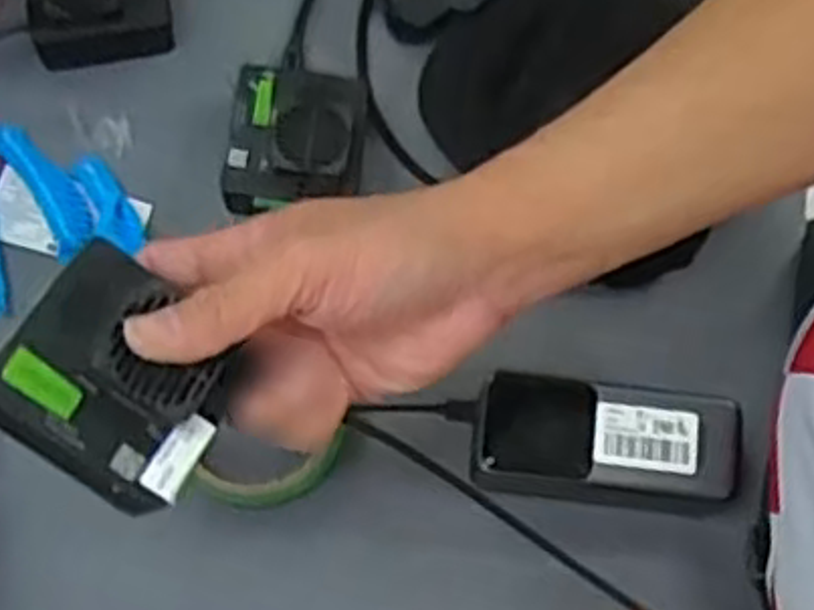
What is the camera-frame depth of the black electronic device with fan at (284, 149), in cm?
65.1
